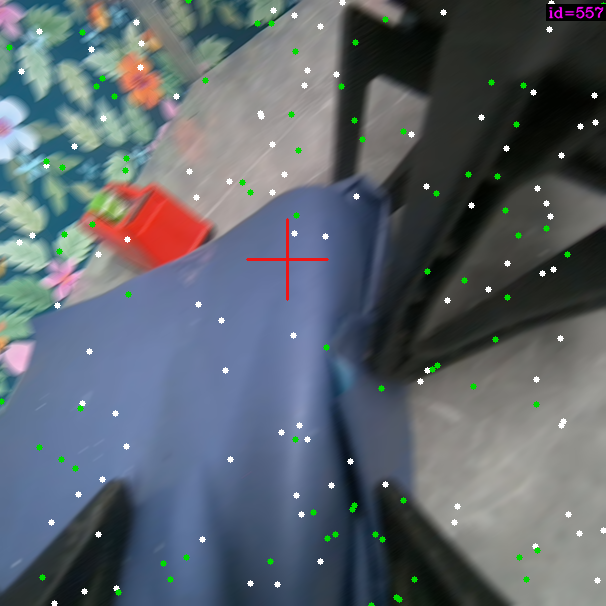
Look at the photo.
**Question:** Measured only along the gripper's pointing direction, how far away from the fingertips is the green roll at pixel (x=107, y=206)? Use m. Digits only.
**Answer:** 0.269

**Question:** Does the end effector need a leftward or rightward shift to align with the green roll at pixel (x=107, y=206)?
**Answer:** left

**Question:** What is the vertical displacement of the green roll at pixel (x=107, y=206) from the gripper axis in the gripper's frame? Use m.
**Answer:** up: 0.022

